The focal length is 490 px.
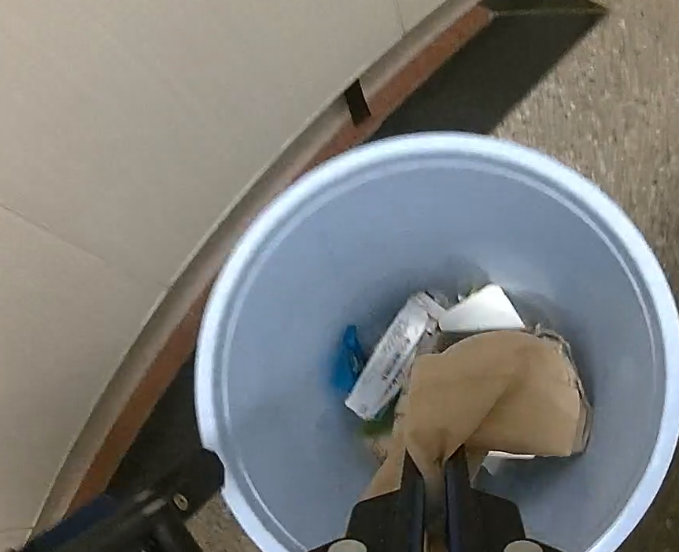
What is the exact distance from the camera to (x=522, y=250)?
1.025ft

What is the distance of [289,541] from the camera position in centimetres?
21.6

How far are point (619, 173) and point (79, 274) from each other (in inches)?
21.76

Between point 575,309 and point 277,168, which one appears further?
point 277,168

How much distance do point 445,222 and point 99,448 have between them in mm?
515

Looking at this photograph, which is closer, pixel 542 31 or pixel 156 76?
pixel 156 76

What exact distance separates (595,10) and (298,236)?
22.57 inches

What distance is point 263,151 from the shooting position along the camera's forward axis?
0.483 metres

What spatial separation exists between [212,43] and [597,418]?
0.398 m

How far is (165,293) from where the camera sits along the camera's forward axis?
1.617ft

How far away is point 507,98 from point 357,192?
14.36 inches

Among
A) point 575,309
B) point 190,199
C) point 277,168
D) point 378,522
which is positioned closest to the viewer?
point 378,522

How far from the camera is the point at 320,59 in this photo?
17.88 inches

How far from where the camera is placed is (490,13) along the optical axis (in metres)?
0.580

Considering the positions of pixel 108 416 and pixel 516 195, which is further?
pixel 108 416

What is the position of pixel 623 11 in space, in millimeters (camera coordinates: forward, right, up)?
(529, 373, 395)

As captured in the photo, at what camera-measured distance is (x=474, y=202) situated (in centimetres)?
27.9

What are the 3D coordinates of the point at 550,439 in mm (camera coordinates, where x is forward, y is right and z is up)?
(110, 53, -41)

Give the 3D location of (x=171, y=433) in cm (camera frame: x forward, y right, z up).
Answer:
(54.4, -21.1, -18.1)

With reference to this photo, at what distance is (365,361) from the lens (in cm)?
41.5

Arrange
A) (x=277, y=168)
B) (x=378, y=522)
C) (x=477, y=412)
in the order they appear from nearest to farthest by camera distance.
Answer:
(x=378, y=522) → (x=477, y=412) → (x=277, y=168)

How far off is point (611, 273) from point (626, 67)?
1.453ft

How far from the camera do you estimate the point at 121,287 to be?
17.20 inches
